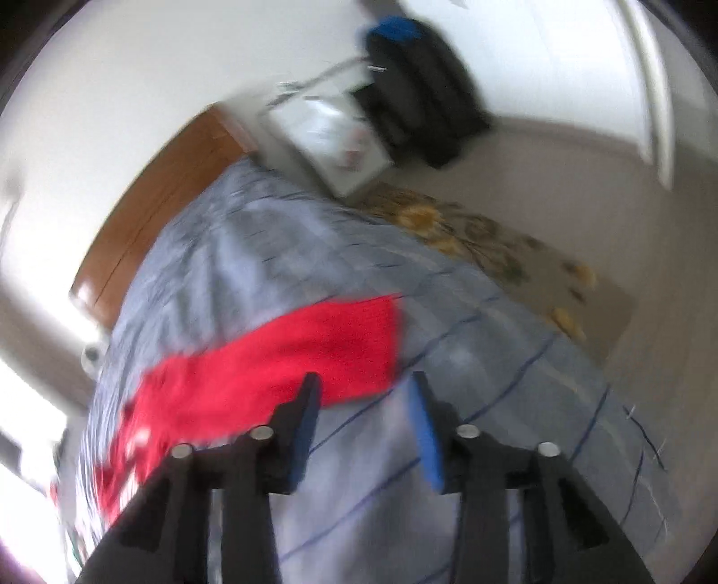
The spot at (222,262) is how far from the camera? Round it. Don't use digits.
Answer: Fifty centimetres
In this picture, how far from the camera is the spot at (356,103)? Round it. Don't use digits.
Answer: One hundred twenty-three centimetres
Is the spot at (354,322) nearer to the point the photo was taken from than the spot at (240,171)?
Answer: Yes
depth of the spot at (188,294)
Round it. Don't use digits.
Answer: Fifty-five centimetres
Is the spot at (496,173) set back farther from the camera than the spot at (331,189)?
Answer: No
